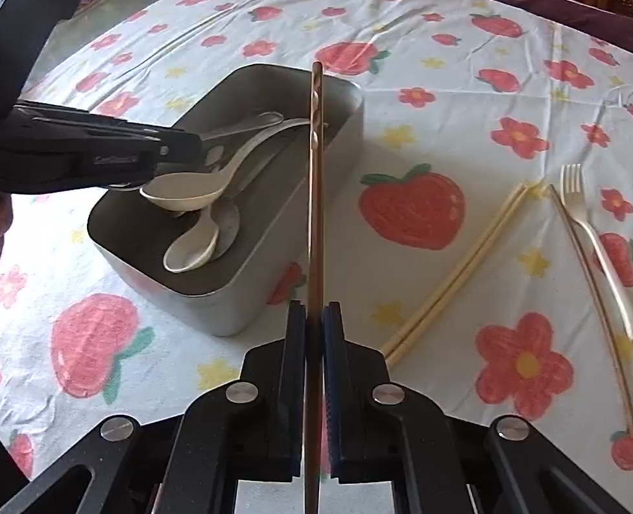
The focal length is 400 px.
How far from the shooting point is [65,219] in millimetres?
302

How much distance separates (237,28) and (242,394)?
20.86 inches

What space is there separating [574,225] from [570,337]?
9.5cm

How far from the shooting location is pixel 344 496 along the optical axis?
0.183 metres

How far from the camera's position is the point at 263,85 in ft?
1.065

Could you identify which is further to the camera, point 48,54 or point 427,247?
point 48,54

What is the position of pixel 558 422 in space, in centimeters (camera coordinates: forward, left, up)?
(19.0, -14.1, -10.1)

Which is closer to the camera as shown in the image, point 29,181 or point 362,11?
point 29,181

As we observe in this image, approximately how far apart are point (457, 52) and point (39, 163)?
1.474ft

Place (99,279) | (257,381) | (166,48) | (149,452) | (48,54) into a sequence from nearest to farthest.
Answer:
1. (149,452)
2. (257,381)
3. (99,279)
4. (166,48)
5. (48,54)

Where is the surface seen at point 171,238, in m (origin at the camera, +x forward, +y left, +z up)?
(0.282, 0.107, 0.012)

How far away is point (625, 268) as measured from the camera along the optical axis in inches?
9.36

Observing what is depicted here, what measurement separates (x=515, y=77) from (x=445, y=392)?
1.165ft

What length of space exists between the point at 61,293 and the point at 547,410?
341mm

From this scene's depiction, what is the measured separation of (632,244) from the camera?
9.76 inches

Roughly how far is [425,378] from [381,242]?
0.320 ft

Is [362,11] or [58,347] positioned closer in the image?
[58,347]

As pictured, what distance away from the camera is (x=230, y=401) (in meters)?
0.080

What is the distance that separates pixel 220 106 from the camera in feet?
1.014

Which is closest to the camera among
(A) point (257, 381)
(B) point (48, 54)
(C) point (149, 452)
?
(C) point (149, 452)

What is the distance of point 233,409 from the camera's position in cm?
7.8

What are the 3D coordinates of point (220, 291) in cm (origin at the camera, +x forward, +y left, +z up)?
(19.4, 4.7, -1.7)

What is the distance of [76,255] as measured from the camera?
0.279m
